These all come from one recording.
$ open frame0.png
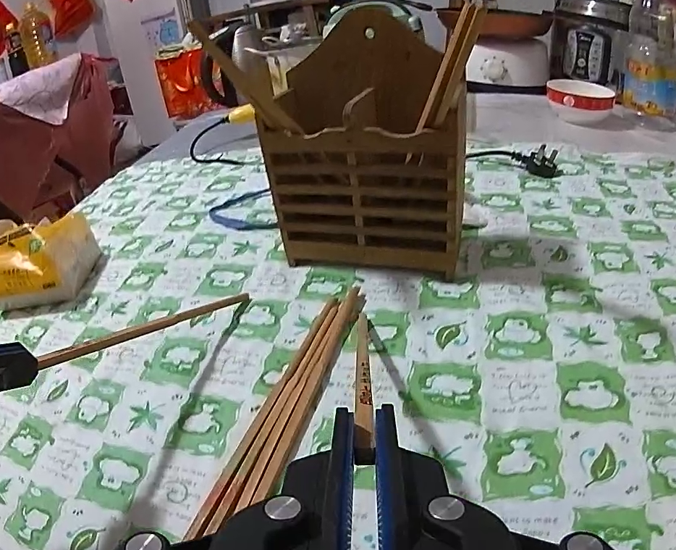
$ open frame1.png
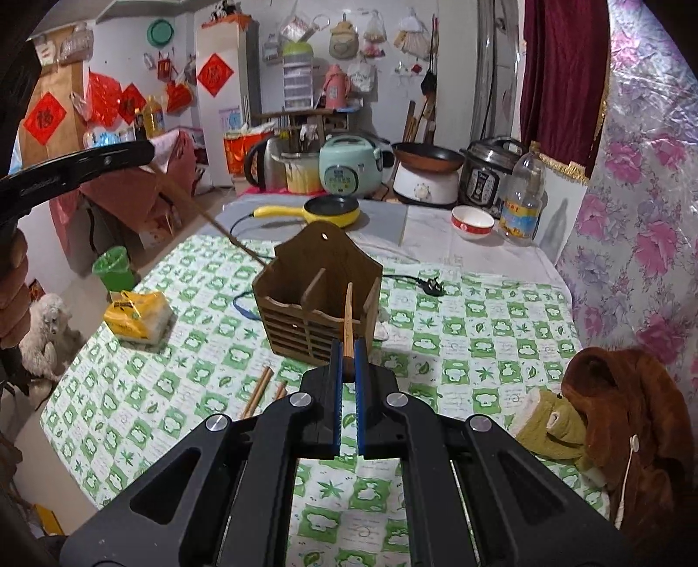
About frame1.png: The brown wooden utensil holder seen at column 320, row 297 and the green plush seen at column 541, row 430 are 13.3 inches apart.
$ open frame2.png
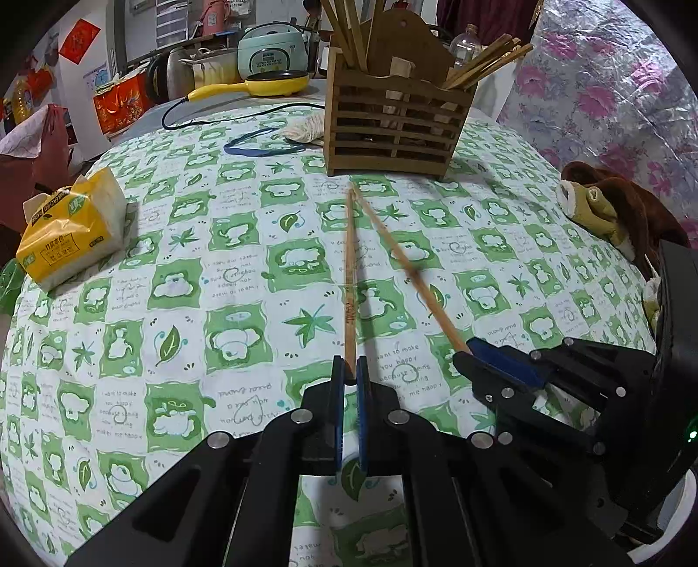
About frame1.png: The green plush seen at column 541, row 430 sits 9.1 inches from the camera.
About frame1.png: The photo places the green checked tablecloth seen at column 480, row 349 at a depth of 14.9 inches.
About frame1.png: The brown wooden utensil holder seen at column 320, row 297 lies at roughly 12.9 inches from the camera.
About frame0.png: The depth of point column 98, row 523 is 7.8 inches.
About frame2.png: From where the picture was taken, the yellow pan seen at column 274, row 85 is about 16.5 inches away.
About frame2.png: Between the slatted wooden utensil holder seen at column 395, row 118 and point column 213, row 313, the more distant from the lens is the slatted wooden utensil holder seen at column 395, row 118.
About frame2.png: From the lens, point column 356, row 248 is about 8.1 inches away.
